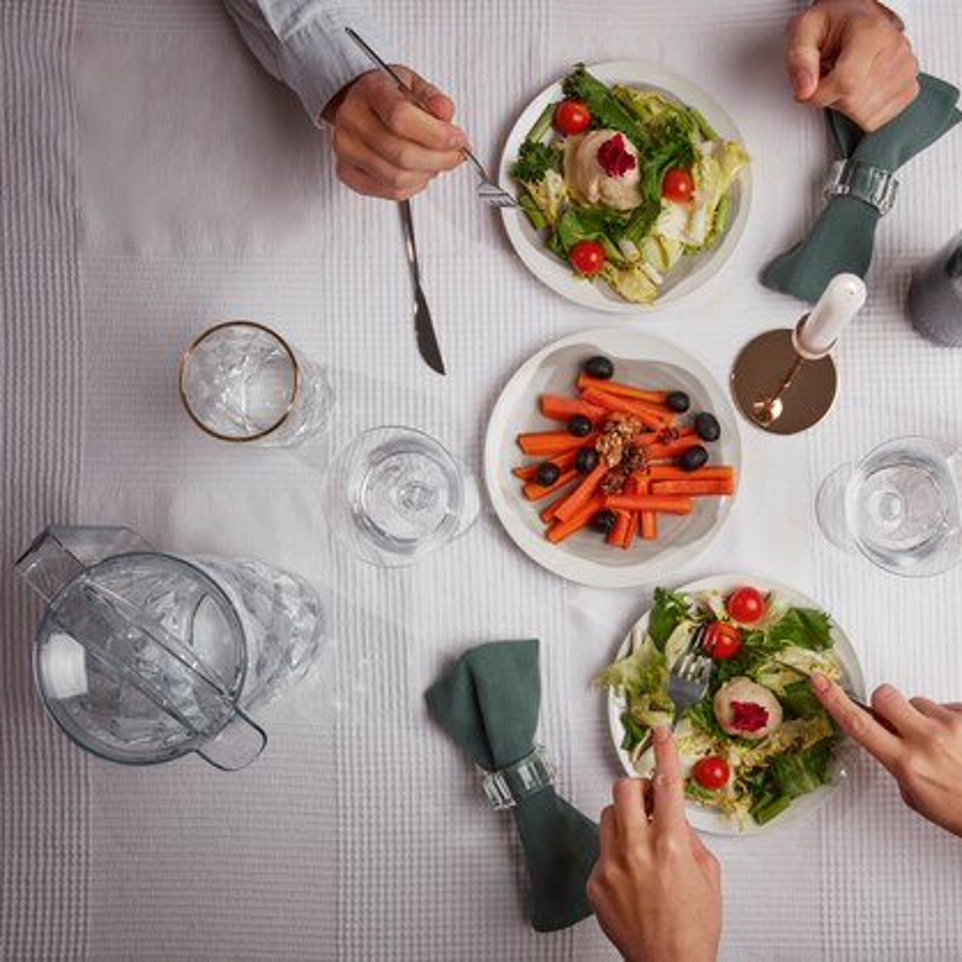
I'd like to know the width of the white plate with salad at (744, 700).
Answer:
0.204m
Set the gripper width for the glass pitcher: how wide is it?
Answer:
0.152m
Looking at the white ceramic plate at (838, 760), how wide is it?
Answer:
0.205m
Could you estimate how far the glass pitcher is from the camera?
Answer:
0.851m
